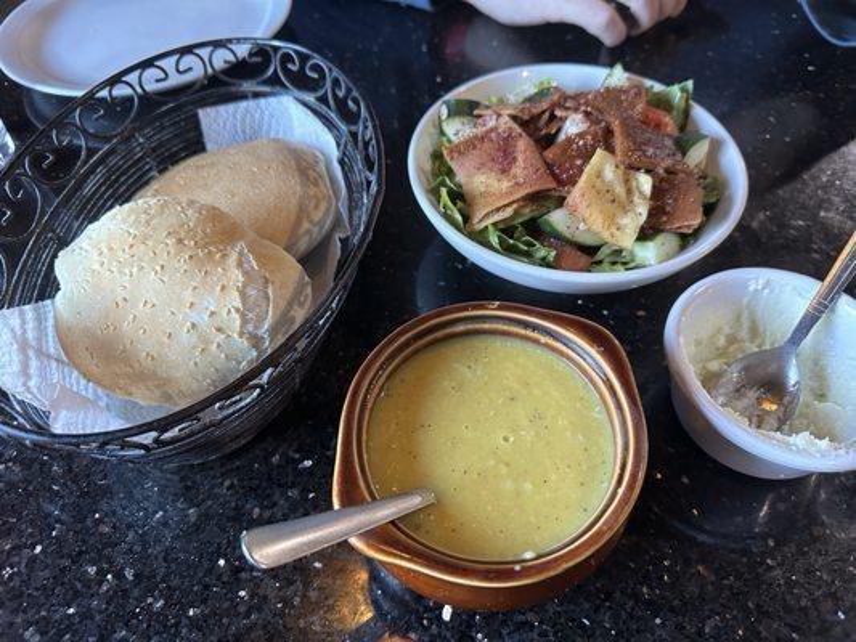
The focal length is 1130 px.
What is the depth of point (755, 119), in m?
0.668
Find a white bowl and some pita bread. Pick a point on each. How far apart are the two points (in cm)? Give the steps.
White bowl: pixel (559, 278), depth ≈ 52.3 cm
Pita bread: pixel (174, 300), depth ≈ 48.4 cm
Offset across the image ≈ 17.0 cm
Depth offset = 52.3 − 48.4 = 3.9 cm
Distance = √(offset across the image² + depth offset²) = √(17.0² + 3.9²) = 17.4 cm
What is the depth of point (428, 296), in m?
0.578
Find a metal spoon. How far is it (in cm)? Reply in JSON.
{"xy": [325, 528], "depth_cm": 43.0}
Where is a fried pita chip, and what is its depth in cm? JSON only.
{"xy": [497, 169], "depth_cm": 55.5}
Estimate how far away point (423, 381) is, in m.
0.486
